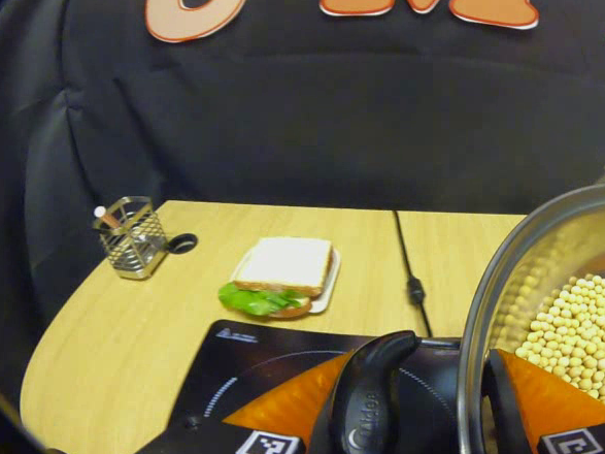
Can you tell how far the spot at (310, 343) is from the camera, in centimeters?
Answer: 30.9cm
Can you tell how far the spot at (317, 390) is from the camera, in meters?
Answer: 0.115m
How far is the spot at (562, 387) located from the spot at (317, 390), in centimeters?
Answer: 9.3cm
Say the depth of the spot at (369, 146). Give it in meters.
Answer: 0.548m
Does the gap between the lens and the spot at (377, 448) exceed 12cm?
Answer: no
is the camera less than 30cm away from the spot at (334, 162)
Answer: no
